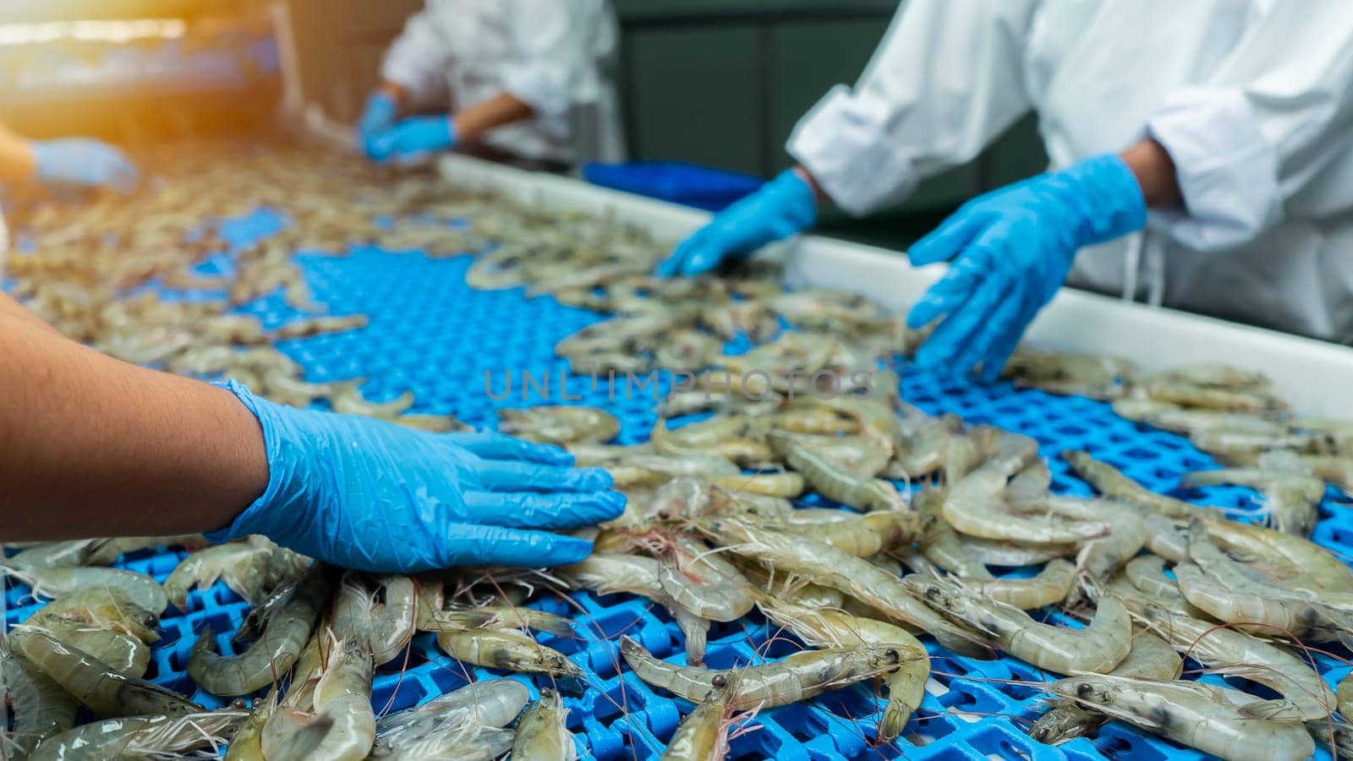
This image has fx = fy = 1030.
Operator: what depth is the wet glove located at 414,495 at
Use cm.
Robot: 58.6
Operator: depth of the raw shrimp located at 832,573
Use cm.
Robot: 55.9
Operator: What's the distance to the point at 1154,555 from the camera position in cm?
Robot: 60.9
Operator: Guess how far the point at 1068,206 is from the lens. Use cm.
Robot: 83.4
Operator: Give me the depth of the point at 1351,41. Use cm.
Robot: 77.2
Operator: The raw shrimp located at 832,573 to the wet glove located at 414,495, how far in cm?
Robot: 23.9
Operator: How far are the point at 1351,41 and the point at 1068,206 from each other in cm?
Robot: 23.0
